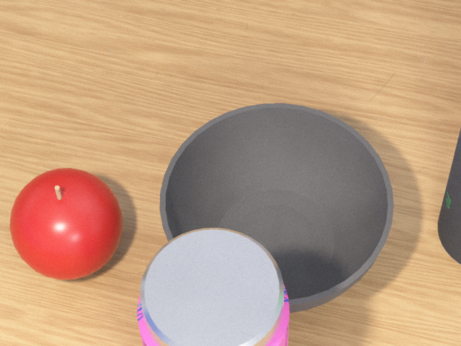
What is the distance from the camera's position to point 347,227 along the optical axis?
691 mm

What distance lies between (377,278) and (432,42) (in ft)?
0.540

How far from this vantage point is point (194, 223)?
68.7 cm

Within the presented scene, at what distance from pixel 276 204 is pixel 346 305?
0.070 metres

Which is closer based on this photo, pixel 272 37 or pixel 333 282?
pixel 333 282

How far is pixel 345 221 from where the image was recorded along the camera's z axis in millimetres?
693

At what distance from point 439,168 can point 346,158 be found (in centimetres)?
6.5

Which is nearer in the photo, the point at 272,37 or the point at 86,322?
the point at 86,322

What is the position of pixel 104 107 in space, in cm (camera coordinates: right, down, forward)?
(-7.4, -3.9, 74.9)

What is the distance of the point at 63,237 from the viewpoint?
2.127ft

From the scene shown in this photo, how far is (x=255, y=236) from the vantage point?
2.288 ft

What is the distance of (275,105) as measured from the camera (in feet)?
2.253

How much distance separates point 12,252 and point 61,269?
0.053 meters

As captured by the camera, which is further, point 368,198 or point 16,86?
point 16,86

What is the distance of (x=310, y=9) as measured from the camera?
78.4cm

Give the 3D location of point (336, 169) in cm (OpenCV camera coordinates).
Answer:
(5.8, -0.2, 69.7)

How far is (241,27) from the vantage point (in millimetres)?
778

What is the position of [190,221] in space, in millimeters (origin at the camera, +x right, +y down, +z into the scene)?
(-22, 26, 686)

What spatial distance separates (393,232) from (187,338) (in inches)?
8.13

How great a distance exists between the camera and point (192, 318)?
534mm

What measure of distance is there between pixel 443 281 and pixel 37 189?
222 millimetres
